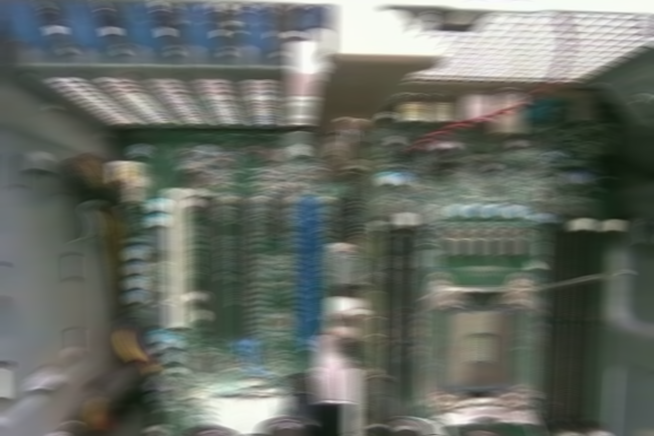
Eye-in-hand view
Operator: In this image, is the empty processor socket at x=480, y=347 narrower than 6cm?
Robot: Yep.
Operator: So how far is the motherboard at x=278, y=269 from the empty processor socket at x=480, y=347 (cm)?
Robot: 14.6
